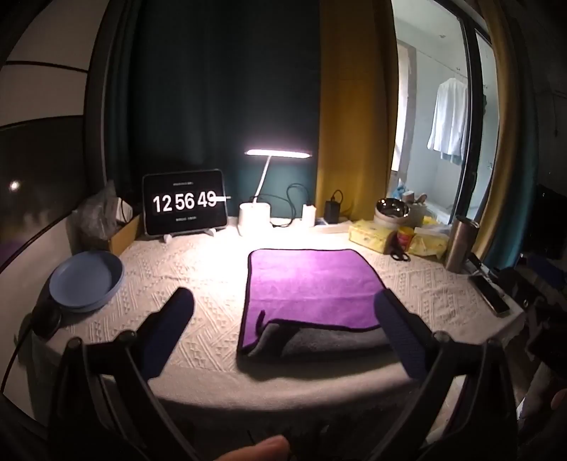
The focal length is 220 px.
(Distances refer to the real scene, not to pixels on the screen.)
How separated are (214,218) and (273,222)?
189mm

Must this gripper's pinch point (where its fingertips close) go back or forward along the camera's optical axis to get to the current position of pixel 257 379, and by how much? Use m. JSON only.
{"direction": "forward", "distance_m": 0.109}

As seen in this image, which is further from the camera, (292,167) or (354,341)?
(292,167)

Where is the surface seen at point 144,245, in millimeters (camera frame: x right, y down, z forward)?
(-369, 44, 499)

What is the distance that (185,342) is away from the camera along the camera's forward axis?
0.908 ft

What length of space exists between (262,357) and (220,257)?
0.954ft

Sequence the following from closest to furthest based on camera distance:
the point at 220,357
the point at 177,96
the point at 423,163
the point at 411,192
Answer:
1. the point at 220,357
2. the point at 177,96
3. the point at 411,192
4. the point at 423,163

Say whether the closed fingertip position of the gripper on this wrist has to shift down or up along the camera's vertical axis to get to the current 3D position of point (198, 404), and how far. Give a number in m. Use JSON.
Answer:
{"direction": "down", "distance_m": 0.181}

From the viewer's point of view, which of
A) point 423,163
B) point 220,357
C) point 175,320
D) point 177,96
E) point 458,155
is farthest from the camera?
point 423,163

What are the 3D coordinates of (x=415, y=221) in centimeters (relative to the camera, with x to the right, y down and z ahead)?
(46.4, -2.7, 65.6)

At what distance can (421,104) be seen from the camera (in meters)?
1.81

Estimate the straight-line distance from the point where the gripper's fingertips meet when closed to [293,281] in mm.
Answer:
320

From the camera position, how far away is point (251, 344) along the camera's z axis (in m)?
0.27

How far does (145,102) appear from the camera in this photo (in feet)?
1.54

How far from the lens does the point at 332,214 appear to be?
0.67m

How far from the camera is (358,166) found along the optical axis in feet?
2.12

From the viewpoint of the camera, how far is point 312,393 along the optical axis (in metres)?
0.22

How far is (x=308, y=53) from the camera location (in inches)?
18.86

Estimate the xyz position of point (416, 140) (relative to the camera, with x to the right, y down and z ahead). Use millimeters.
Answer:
(1562, -1025, 2012)

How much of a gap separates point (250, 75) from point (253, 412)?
28.66 inches

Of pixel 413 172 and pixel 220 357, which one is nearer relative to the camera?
pixel 220 357

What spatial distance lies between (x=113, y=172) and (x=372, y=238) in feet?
2.61

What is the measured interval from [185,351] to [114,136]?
1.990 feet

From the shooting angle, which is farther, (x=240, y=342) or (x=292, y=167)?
(x=292, y=167)

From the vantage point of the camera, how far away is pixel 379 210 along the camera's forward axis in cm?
66.4

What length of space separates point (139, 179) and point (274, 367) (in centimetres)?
65.0

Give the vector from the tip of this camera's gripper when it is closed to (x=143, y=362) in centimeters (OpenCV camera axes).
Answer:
(-5.0, 1.4, -7.5)
